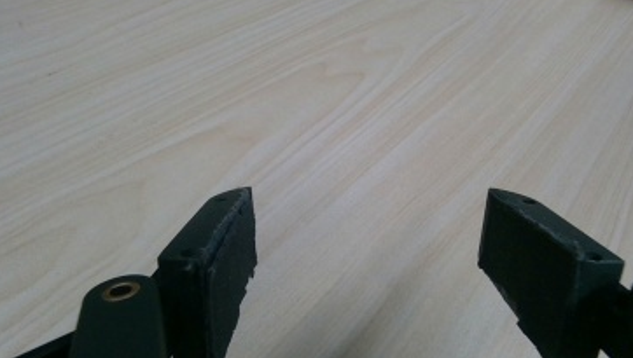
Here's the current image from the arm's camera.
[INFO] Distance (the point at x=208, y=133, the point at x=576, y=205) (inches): 7.2
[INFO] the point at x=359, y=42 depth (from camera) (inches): 9.7
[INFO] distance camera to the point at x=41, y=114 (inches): 7.4
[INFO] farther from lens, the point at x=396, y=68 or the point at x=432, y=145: point at x=396, y=68
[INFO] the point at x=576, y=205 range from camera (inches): 7.0
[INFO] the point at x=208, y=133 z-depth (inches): 7.5
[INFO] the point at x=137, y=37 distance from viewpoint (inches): 9.1
